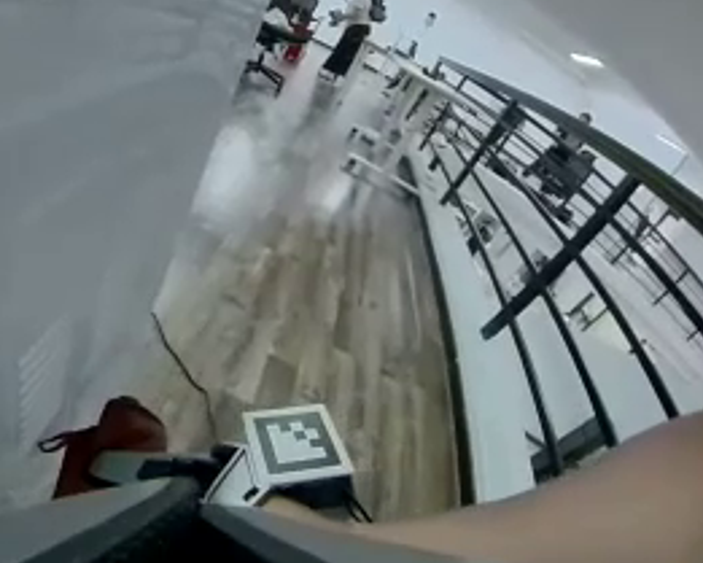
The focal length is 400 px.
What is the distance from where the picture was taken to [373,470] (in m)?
1.12

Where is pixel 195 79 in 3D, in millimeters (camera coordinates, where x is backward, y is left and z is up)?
(-215, 84, 122)

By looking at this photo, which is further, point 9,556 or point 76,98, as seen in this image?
point 76,98

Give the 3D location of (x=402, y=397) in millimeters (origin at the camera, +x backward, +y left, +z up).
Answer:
(-1420, -186, -391)

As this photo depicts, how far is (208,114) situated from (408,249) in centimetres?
209.9

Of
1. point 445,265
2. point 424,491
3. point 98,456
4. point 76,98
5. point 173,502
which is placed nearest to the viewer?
point 173,502

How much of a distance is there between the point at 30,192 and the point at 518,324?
169.2 cm

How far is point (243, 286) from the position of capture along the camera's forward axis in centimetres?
135.0

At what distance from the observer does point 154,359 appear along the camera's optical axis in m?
0.94

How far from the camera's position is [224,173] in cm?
187.5

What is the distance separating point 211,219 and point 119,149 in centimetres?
145.0

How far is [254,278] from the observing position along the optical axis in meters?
1.42

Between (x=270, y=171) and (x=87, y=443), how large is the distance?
203.5cm

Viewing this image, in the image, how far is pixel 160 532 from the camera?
73 millimetres

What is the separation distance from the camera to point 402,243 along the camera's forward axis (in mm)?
2340

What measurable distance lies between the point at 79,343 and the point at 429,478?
4.028ft

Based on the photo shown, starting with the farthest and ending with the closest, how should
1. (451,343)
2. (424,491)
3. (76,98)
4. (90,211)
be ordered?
(451,343) → (424,491) → (90,211) → (76,98)

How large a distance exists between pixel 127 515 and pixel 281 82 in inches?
160.83

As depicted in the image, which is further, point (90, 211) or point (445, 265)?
point (445, 265)

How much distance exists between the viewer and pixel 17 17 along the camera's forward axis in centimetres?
6.9

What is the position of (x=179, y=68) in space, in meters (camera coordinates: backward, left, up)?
(-0.186, 0.081, 0.113)

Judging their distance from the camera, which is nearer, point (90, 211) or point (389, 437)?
point (90, 211)

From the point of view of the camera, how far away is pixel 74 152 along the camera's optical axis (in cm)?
12.5
